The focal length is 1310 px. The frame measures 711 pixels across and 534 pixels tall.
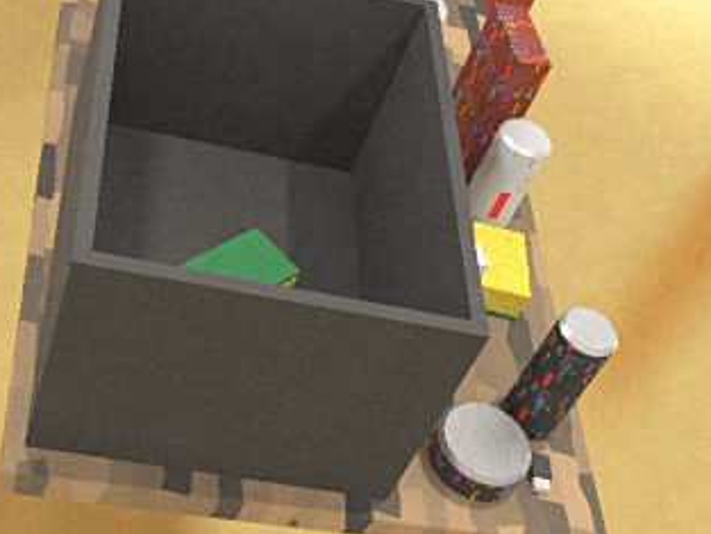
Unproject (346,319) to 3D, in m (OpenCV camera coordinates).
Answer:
(-0.006, 0.037, 0.922)

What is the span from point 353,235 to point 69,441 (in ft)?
1.283

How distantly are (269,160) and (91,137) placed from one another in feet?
1.282

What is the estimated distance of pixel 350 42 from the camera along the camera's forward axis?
122.7cm

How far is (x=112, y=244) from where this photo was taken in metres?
1.180

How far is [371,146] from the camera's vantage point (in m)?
1.295

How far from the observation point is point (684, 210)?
2.797 meters

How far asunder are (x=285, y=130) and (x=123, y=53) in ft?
0.592

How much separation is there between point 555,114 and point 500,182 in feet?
5.397

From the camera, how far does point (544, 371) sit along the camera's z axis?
44.61 inches

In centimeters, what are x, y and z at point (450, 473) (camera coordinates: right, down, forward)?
(8.0, 17.3, 111.0)

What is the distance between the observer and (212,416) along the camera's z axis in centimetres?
99.9

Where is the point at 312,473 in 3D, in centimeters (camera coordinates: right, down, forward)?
(-3.5, 16.7, 106.2)

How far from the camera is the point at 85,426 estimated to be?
3.281 ft

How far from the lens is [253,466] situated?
1051mm

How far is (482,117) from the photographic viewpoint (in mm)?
1312
